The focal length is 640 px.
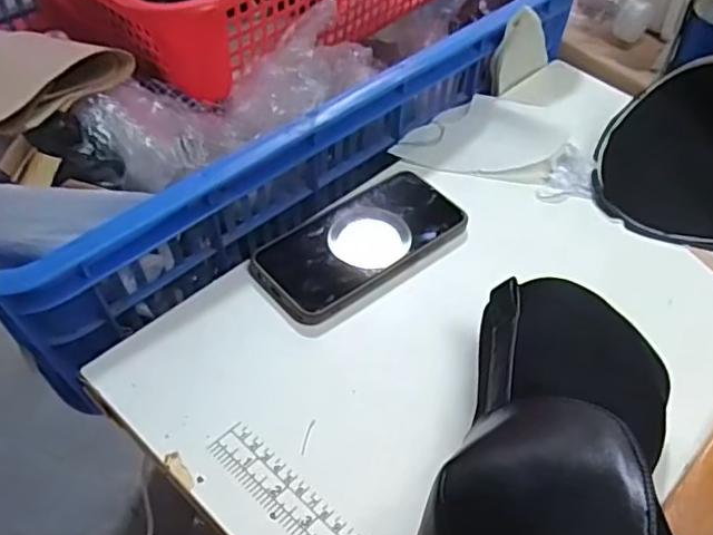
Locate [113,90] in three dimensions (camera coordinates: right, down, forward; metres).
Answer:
(-0.169, -0.121, 0.480)

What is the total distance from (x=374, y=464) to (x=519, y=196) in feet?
0.843

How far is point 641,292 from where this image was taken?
456mm

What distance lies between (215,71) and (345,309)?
214 mm

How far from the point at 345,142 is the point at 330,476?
0.955ft

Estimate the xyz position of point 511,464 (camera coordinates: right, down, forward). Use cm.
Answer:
(6.8, 8.6, 26.7)

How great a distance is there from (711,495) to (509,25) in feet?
1.340

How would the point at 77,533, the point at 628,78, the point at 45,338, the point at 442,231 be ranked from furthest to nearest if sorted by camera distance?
1. the point at 77,533
2. the point at 628,78
3. the point at 442,231
4. the point at 45,338

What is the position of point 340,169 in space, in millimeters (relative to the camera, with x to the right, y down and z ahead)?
(-12, -80, 555)

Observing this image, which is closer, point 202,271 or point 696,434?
point 696,434

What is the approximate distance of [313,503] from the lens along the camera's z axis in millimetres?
352

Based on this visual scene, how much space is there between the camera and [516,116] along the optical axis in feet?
1.849

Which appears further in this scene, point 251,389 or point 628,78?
point 628,78

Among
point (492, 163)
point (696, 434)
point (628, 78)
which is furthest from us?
point (628, 78)

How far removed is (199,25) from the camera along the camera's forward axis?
483 mm

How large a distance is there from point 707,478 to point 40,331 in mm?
426

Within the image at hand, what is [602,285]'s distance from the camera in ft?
1.505

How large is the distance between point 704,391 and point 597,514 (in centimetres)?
21.0

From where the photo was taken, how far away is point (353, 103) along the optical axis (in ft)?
1.661

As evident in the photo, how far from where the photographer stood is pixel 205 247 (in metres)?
0.503

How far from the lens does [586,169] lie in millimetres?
524

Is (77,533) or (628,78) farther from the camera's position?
(77,533)

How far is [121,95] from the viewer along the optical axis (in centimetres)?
48.2
